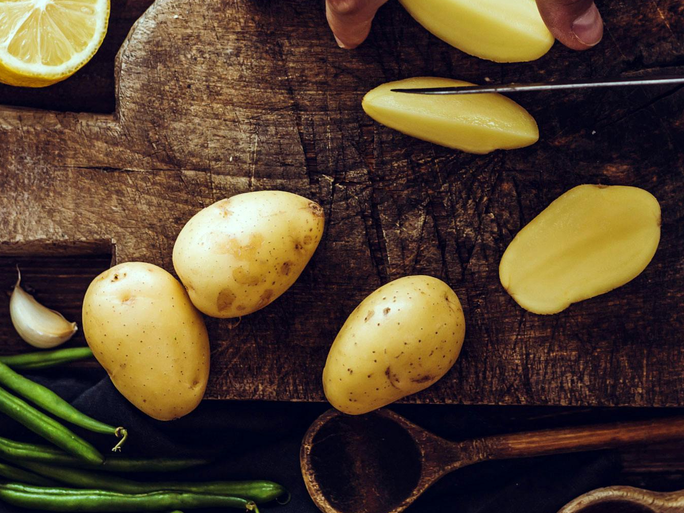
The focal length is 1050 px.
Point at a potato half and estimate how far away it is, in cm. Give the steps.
Location: (453, 116)
Endpoints: (361, 99), (538, 132)
Apparent span = √((538 - 361)² + (132 - 99)²) = 180 px
Actual span ≈ 7.4 cm
Distance = focal length × actual span / apparent span = 1050 × 7.4 / 180 = 43.2 cm
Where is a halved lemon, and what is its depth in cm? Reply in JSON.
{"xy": [30, 7], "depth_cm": 44.1}
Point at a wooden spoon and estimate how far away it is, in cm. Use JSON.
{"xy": [418, 454], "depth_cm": 45.6}
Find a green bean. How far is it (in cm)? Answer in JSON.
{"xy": [114, 501], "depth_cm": 44.6}
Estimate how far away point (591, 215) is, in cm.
43.6
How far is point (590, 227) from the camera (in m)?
0.435
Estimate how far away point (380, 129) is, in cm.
44.5
